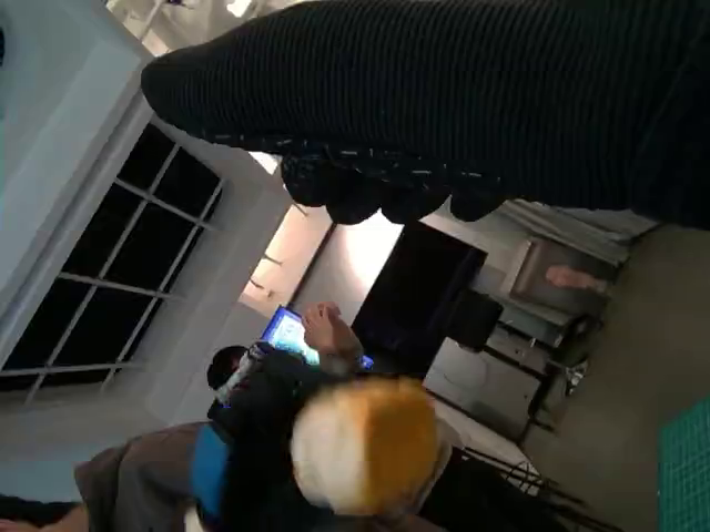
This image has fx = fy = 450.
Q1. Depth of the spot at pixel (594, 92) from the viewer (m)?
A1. The depth of the spot at pixel (594, 92) is 0.057 meters.

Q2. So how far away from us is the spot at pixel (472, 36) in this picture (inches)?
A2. The distance from the camera to the spot at pixel (472, 36) is 2.5 inches.

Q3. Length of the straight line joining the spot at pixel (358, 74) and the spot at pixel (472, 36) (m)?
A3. The straight-line distance between the spot at pixel (358, 74) and the spot at pixel (472, 36) is 0.018 meters.

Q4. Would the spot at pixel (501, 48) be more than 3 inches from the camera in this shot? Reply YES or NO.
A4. NO.

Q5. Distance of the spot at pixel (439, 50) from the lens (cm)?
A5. From the lens, the spot at pixel (439, 50) is about 6.5 centimeters away.

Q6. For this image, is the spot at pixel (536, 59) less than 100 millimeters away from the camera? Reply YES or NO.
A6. YES.

